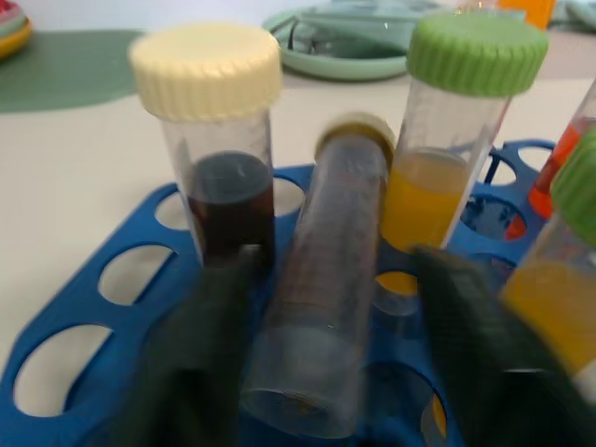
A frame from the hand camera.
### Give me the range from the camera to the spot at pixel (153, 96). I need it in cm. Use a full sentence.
The estimated depth of the spot at pixel (153, 96) from the camera is 7.8 cm.

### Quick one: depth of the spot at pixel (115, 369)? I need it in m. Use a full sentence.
The spot at pixel (115, 369) is at a depth of 0.102 m.

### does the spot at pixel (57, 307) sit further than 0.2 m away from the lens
No.

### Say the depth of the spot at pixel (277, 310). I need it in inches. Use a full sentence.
The spot at pixel (277, 310) appears at a camera distance of 3.8 in.

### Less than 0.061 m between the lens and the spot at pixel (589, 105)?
No.

